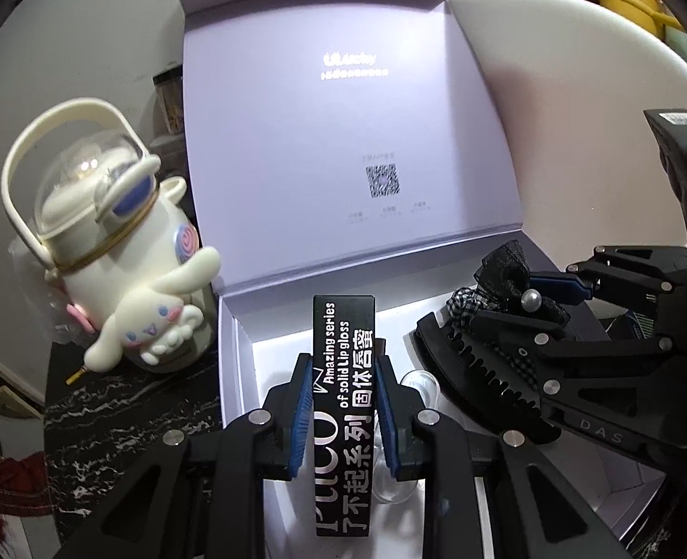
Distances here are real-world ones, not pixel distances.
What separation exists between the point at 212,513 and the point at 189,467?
0.069 feet

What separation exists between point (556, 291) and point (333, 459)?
141mm

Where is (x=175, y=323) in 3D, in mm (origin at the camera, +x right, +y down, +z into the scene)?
(-89, 23, 132)

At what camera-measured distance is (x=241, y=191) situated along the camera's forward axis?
0.15 meters

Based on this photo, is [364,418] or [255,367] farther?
[255,367]

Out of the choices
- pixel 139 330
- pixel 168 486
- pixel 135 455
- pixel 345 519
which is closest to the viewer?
pixel 168 486

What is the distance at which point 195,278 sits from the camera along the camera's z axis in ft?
0.43

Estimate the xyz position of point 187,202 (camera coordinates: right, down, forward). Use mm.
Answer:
(-96, -48, 154)

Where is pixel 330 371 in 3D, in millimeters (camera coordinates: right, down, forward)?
(-5, 36, 108)

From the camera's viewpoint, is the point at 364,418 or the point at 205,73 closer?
the point at 364,418

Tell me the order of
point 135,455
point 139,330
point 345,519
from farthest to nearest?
point 135,455
point 139,330
point 345,519

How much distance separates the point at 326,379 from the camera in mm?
107

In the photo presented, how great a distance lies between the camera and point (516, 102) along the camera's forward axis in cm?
15.2

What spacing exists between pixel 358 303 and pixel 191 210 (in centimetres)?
12.4

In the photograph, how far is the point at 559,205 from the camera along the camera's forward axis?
0.540ft

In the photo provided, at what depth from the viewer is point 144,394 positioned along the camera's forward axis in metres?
0.17

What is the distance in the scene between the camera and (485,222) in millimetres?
180

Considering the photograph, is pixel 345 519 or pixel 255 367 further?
pixel 255 367

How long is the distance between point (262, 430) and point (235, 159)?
5.58 inches

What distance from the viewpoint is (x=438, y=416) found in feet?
0.25

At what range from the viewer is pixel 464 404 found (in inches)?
5.95

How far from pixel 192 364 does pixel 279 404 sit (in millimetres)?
142

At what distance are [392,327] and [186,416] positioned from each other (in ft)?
0.53
